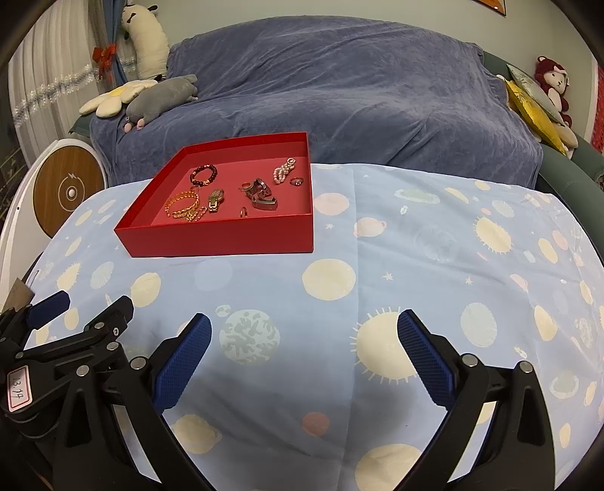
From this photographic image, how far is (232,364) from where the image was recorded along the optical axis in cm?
16.2

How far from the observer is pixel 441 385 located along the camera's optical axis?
0.188ft

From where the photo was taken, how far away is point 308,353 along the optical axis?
0.552 feet

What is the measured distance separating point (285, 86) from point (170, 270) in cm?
104.1

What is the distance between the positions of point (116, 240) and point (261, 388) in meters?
0.31

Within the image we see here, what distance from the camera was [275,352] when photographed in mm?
170

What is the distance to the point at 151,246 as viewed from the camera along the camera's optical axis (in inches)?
9.13

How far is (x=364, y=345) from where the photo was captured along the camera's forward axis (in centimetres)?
16.9

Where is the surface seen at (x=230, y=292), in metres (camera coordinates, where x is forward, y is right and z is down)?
(0.211, -0.068, 0.044)

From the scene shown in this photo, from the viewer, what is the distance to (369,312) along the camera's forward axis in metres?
0.19

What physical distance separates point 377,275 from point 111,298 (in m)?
0.30

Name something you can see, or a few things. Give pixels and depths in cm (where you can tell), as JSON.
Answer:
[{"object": "small gold watch", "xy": [214, 200], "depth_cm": 30.1}, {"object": "silver watch", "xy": [262, 194], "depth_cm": 31.1}, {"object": "blue-covered sofa", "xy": [321, 83], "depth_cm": 89.4}, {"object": "shallow red box", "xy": [219, 238], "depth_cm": 22.4}, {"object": "dark bead bracelet", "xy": [204, 175]}]

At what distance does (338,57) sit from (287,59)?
256 millimetres

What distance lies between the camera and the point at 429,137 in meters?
0.68

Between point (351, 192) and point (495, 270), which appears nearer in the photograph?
point (495, 270)

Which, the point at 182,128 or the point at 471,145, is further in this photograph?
the point at 182,128

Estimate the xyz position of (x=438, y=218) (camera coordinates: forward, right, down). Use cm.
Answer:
(26.4, 17.6, -3.5)

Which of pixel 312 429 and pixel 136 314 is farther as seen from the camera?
pixel 136 314
